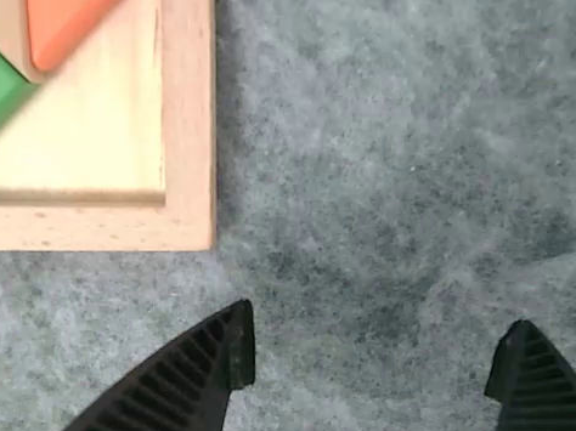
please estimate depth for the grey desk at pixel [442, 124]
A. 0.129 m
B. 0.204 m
A
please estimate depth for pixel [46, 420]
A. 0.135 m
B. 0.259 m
A
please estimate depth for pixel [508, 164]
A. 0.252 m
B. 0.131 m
B
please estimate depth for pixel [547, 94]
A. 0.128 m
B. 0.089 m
A
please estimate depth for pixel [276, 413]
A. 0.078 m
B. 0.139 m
B
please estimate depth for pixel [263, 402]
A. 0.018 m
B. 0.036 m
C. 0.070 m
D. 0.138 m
D
